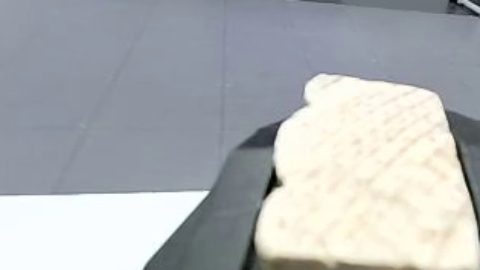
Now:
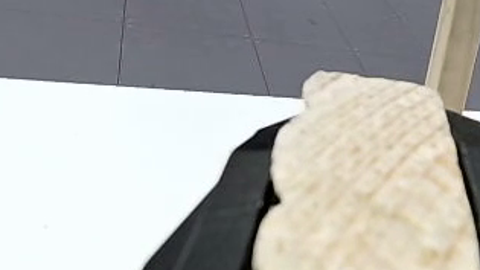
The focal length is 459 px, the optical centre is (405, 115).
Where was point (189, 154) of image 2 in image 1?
hidden
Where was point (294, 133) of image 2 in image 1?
on the gripper
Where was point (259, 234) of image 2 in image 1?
on the gripper
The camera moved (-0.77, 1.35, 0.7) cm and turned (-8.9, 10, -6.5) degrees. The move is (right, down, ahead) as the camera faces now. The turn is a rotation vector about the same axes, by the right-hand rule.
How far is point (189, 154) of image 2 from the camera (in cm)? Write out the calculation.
In image 1: hidden, so can't triangulate
Estimated depth ~ 38.2 cm
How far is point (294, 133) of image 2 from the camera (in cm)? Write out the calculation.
In image 1: it moves with the camera, so can't triangulate
Estimated depth ~ 7.4 cm
